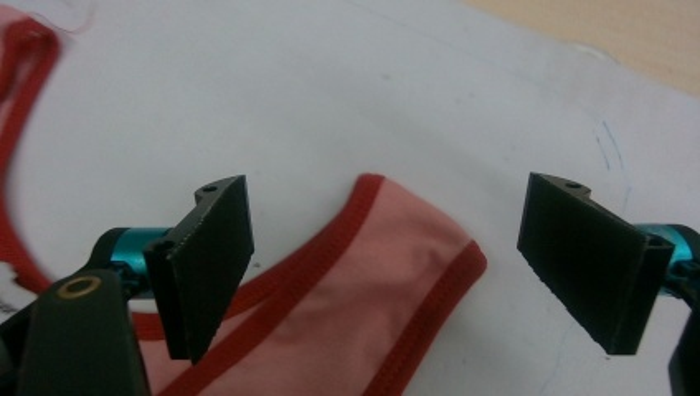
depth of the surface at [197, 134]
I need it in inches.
6.0
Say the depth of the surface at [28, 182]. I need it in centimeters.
15.2
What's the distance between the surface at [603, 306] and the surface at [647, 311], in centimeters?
0.7
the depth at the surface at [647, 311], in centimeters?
6.6
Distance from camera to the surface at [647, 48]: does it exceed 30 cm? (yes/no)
no
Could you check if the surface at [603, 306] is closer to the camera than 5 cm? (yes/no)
no
